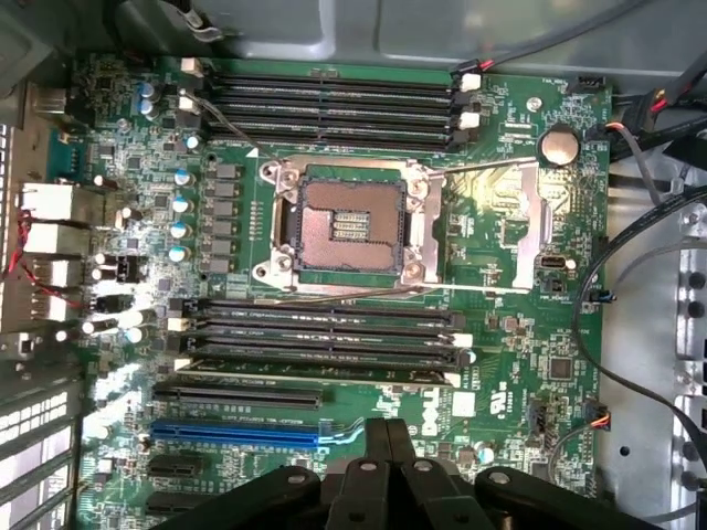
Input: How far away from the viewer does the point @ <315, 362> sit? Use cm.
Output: Its depth is about 24 cm.
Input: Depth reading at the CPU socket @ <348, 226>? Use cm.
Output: 24 cm or so.
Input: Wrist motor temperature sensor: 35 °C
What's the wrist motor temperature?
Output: 35 °C
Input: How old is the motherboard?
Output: I can't tell the motherboard's age from a photo.
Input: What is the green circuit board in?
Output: A metal computer case
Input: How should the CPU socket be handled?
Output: Avoid touching its delicate contacts, and hold nothing over it that could drop in.
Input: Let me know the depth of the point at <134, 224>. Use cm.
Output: Approximately 24 cm.
